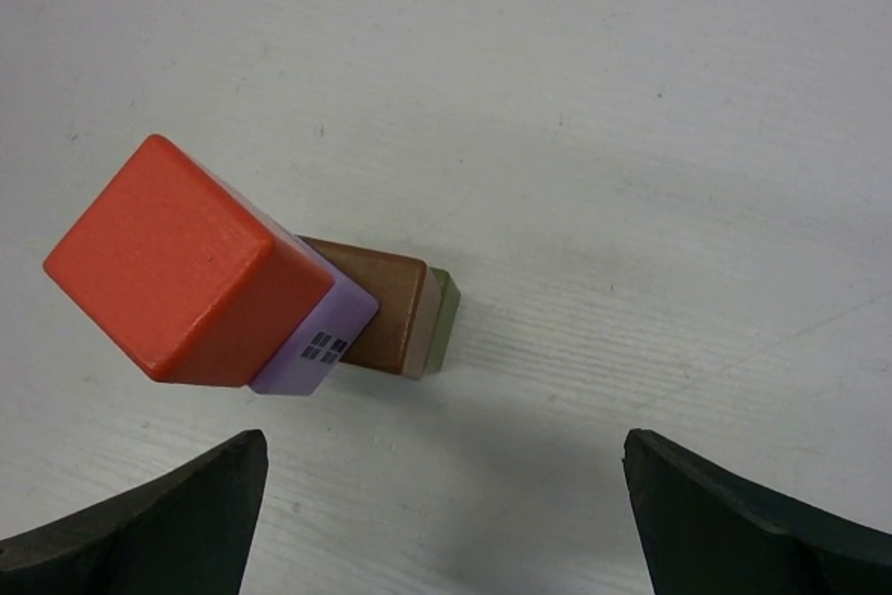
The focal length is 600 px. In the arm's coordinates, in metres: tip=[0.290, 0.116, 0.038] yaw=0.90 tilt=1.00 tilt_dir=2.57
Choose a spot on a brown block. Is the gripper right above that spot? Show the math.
Brown block: pixel (392, 343)
Spot straight below the gripper: (472, 432)
Offset right in the picture ~ -0.012 m
Offset up in the picture ~ 0.022 m
Picture right, in the arm's axes = (cos(yaw), sin(yaw)) = (cos(0.90), sin(0.90)) = (0.622, 0.783)
Picture up, in the arm's axes = (-sin(yaw), cos(yaw)) = (-0.783, 0.622)
Move = offset right * picture right + offset up * picture up = -0.012 * (0.622, 0.783) + 0.022 * (-0.783, 0.622) = (-0.025, 0.004) m
New position = tip + move = (0.290, 0.116) + (-0.025, 0.004) = (0.265, 0.120) m
Distance to move = sqrt((-0.025)**2 + 0.004**2) = 0.025 m
Lined up (within 0.02 m)? 0.025 >= 0.02, so no
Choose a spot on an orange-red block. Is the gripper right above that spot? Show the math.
Orange-red block: pixel (179, 273)
Spot straight below the gripper: (472, 432)
Offset right in the picture ~ -0.031 m
Offset up in the picture ~ 0.024 m
Picture right, in the arm's axes = (cos(yaw), sin(yaw)) = (cos(0.90), sin(0.90)) = (0.622, 0.783)
Picture up, in the arm's axes = (-sin(yaw), cos(yaw)) = (-0.783, 0.622)
Move = offset right * picture right + offset up * picture up = -0.031 * (0.622, 0.783) + 0.024 * (-0.783, 0.622) = (-0.038, -0.009) m
New position = tip + move = (0.290, 0.116) + (-0.038, -0.009) = (0.252, 0.107) m
Distance to move = sqrt((-0.038)**2 + (-0.009)**2) = 0.039 m
Lined up (within 0.02 m)? 0.039 >= 0.02, so no
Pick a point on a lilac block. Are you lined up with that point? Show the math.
Lilac block: pixel (311, 351)
Spot straight below the gripper: (472, 432)
Offset right in the picture ~ -0.025 m
Offset up in the picture ~ 0.017 m
Picture right, in the arm's axes = (cos(yaw), sin(yaw)) = (cos(0.90), sin(0.90)) = (0.622, 0.783)
Picture up, in the arm's axes = (-sin(yaw), cos(yaw)) = (-0.783, 0.622)
Move = offset right * picture right + offset up * picture up = -0.025 * (0.622, 0.783) + 0.017 * (-0.783, 0.622) = (-0.029, -0.009) m
New position = tip + move = (0.290, 0.116) + (-0.029, -0.009) = (0.261, 0.107) m
Distance to move = sqrt((-0.029)**2 + (-0.009)**2) = 0.030 m
Lined up (within 0.02 m)? 0.030 >= 0.02, so no
